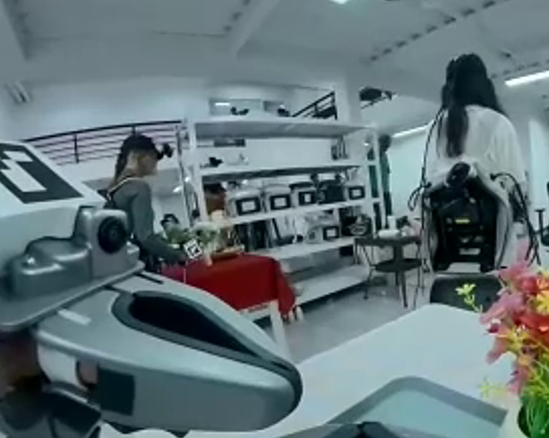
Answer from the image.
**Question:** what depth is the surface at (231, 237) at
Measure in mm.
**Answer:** Somewhere near 2295 millimetres.

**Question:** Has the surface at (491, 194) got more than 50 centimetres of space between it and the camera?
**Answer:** yes

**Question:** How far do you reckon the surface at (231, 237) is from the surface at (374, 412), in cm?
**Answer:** Approximately 204.6 centimetres.

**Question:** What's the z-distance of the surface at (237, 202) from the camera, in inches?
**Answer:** Maybe 110.2 inches.

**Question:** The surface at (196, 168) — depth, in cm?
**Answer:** 248.5 centimetres.

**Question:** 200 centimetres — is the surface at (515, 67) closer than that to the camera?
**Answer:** no

